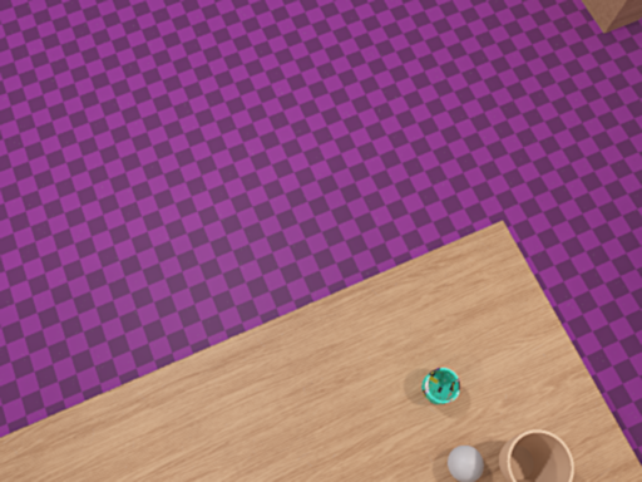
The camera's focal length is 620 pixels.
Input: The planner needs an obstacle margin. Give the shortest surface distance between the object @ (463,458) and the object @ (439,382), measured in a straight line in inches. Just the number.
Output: 2.7
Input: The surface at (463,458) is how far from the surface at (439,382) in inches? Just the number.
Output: 5.3
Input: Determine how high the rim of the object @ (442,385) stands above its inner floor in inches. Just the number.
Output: 1.6
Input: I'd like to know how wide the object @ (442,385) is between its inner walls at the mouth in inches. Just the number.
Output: 2.0
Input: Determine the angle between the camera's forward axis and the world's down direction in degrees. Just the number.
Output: 18
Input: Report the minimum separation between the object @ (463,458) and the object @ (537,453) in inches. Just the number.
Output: 1.0
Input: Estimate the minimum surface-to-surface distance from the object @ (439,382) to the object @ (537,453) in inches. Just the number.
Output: 4.0
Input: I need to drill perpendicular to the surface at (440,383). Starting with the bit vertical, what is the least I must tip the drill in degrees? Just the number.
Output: 0
